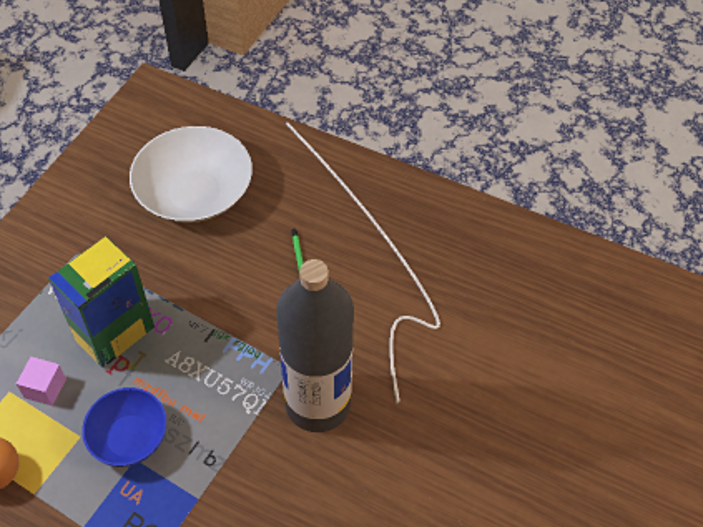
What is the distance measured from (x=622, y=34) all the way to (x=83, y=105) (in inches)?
58.31

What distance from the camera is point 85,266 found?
3.911 ft

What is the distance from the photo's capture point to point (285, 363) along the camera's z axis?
113.0 centimetres

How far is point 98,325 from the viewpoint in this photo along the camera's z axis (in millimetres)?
1216

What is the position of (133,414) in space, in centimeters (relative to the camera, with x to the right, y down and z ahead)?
(-28.6, 19.8, 124.8)

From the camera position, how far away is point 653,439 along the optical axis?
1248mm

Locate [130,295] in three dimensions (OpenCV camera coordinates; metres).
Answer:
(-0.288, 0.041, 1.230)

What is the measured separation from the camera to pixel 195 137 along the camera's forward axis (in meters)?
1.480

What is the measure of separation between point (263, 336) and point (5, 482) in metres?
0.378

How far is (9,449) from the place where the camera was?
1.171 m

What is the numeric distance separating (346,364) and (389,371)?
6.89 inches

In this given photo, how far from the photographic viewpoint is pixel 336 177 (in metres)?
1.479

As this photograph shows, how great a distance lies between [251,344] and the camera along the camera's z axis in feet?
4.315

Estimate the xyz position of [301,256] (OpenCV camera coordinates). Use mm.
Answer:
(-73, -10, 1391)

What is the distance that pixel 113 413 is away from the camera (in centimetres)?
124.3

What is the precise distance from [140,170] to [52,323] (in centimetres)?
27.1
